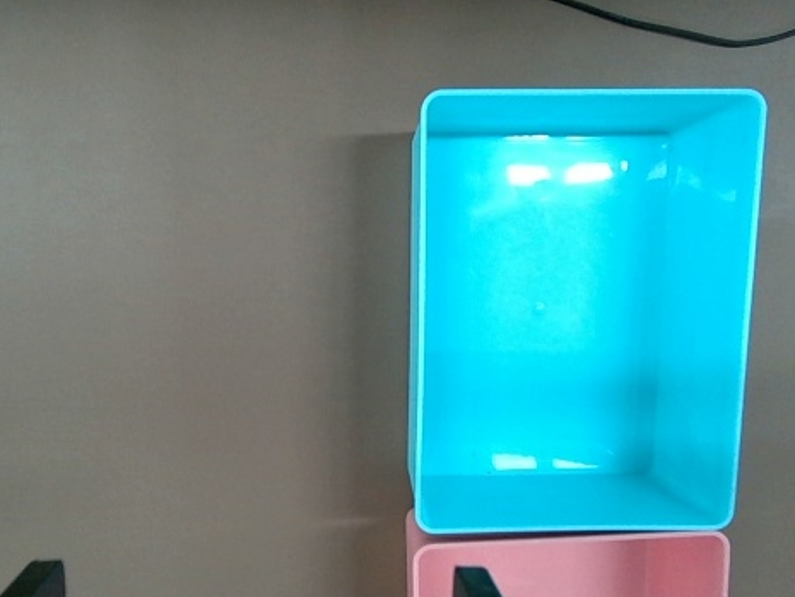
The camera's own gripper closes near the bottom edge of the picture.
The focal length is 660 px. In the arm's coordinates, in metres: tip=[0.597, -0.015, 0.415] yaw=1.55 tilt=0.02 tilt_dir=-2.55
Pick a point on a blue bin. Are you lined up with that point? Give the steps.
Blue bin: at (578, 507)
Where the gripper would land: (297, 361)
Offset right in the picture ~ 0.221 m
Offset up in the picture ~ -0.109 m
Picture right, in the arm's axes = (cos(yaw), sin(yaw)) = (cos(1.55), sin(1.55)) = (0.021, 1.000)
Picture up, in the arm's axes = (-sin(yaw), cos(yaw)) = (-1.000, 0.021)
Move = offset right * picture right + offset up * picture up = 0.221 * (0.021, 1.000) + (-0.109) * (-1.000, 0.021) = (0.114, 0.219) m
Goal = tip + move = (0.597, -0.015) + (0.114, 0.219) = (0.711, 0.204) m
Distance to move = sqrt(0.114**2 + 0.219**2) = 0.247 m
Lined up (within 0.02 m)? 0.247 >= 0.02, so no
